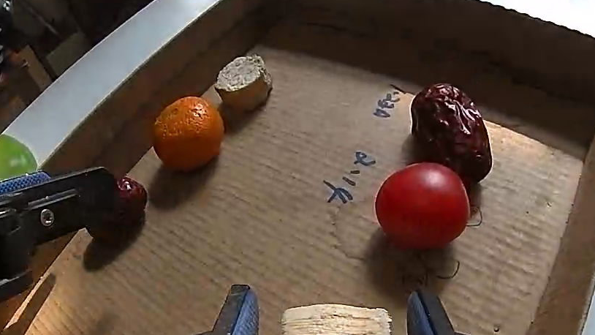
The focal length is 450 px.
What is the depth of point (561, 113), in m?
0.190
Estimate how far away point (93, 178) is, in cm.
14.6
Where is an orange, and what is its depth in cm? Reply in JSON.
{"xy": [188, 129], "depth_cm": 18.5}
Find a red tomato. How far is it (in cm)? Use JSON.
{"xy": [423, 205], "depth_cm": 14.4}
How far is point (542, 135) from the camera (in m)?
0.185
